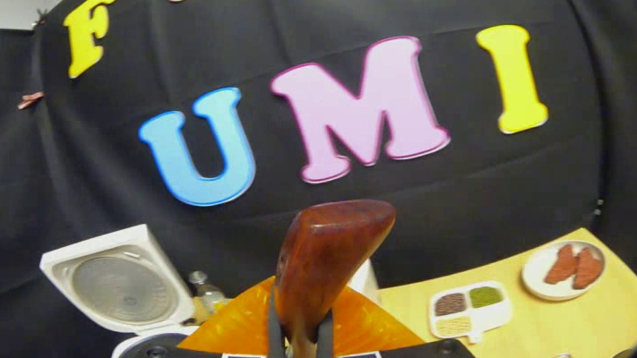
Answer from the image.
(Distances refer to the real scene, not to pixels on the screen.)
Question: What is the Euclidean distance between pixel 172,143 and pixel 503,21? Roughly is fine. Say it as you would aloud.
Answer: nine hundred sixty-eight millimetres

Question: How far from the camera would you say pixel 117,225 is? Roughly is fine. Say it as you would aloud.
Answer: seven hundred twenty-two millimetres

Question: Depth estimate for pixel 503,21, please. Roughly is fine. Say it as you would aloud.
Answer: five hundred twenty-nine millimetres

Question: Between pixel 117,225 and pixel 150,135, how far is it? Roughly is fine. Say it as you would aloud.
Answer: three hundred fifty-four millimetres

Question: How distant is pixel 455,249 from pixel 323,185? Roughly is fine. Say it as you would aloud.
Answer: four hundred ten millimetres

